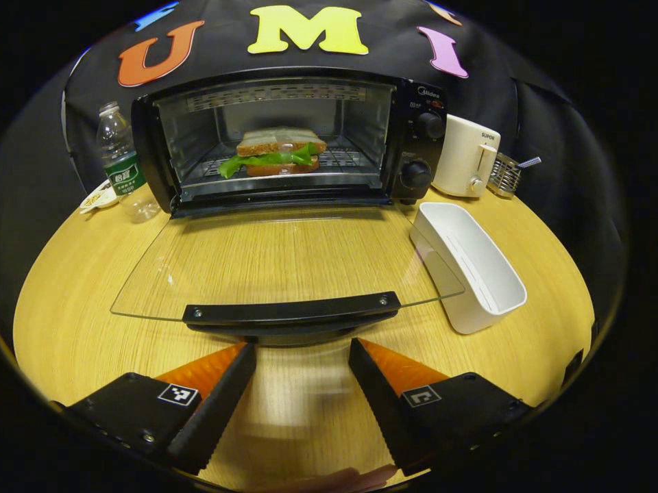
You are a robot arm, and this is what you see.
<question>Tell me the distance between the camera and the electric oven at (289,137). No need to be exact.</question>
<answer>22 cm.</answer>
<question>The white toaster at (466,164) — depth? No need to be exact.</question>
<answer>26 cm.</answer>
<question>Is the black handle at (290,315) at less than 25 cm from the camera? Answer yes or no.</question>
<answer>Yes.</answer>
